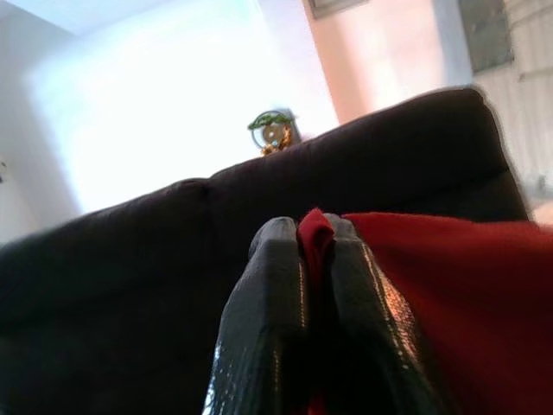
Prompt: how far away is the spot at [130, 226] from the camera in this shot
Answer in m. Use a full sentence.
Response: Along the camera's viewing axis, the spot at [130, 226] is 0.762 m out.

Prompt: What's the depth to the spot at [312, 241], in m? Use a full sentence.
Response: The spot at [312, 241] appears at a camera distance of 0.074 m.

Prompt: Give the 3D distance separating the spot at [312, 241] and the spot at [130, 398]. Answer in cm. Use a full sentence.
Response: The direct distance between the spot at [312, 241] and the spot at [130, 398] works out to 84.1 cm.

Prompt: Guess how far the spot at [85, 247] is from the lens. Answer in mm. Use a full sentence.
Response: Measured from the camera, the spot at [85, 247] is 770 mm away.

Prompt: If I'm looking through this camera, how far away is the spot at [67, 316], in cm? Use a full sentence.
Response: The estimated depth of the spot at [67, 316] from the camera is 78.2 cm.

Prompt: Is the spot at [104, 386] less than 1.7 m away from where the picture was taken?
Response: Yes.

